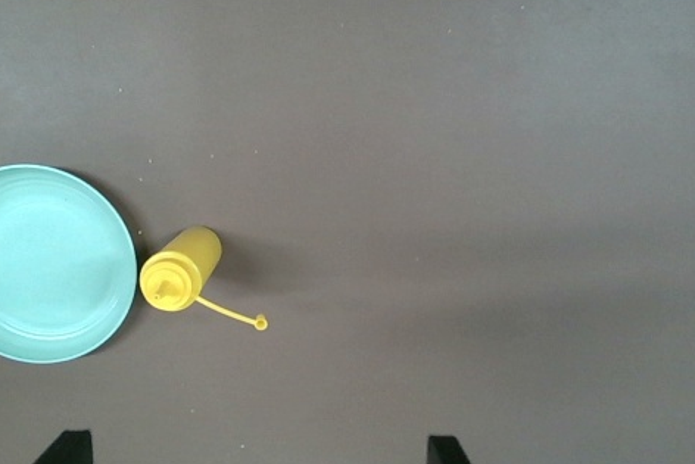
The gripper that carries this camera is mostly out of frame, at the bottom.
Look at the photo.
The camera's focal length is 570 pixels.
the yellow squeeze bottle seen at x=175, y=273 horizontal side vs hand - Left.
the yellow squeeze bottle seen at x=175, y=273 depth estimate - 16.8 in.
